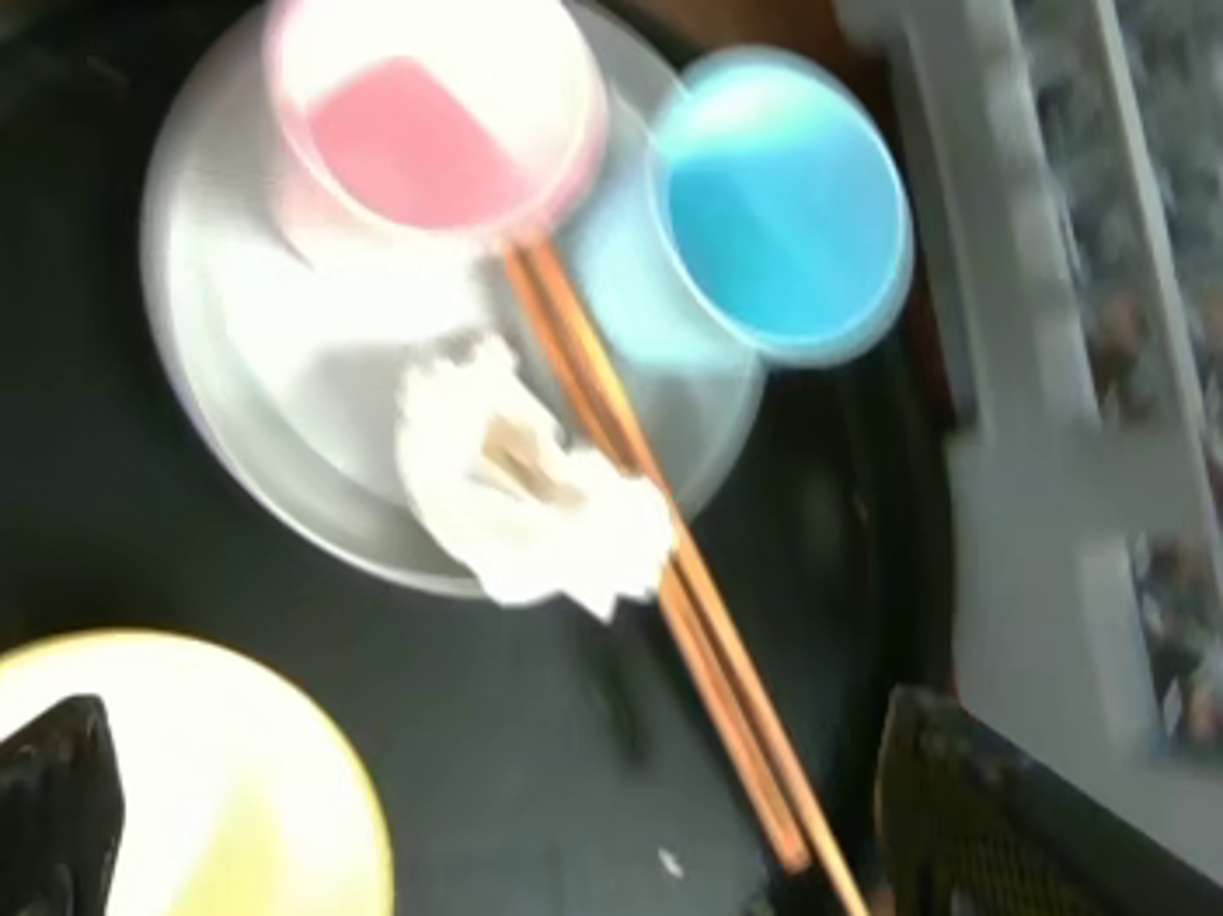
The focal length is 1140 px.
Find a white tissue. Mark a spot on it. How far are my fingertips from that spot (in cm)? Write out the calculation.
Where the fingertips would meet: at (496, 751), depth ≈ 9.5 cm
White tissue: at (555, 524), depth ≈ 29.7 cm
Ahead = object depth − fingertip depth = 29.7 − 9.5 = 20.2 cm
Right of the fingertips ≈ 1.4 cm
Down from the fingertips ≈ 1.2 cm
Straight-line distance = √(ahead² + right² + down²) = √(20.2² + 1.4² + 1.2²) = 20.3 cm
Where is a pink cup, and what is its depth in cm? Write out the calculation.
Pixel: (430, 71)
Opposite edges: (270, 88), (604, 88)
Apparent size = 604 − 270 = 334 px
True size ≈ 7.9 cm
Depth = focal length × true size ÷ apparent size = 1140 × 7.9 ÷ 334 = 27.0 cm
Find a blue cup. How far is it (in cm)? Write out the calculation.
Pixel: (740, 238)
Opposite edges: (575, 220), (905, 199)
Apparent size = √((905 − 575)² + (220 − 199)²) = 331 px
True size ≈ 9.3 cm
Depth = focal length × true size ÷ apparent size = 1140 × 9.3 ÷ 331 = 32.0 cm
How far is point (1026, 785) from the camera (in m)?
0.074
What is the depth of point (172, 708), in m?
0.256
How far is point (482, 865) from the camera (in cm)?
31.8
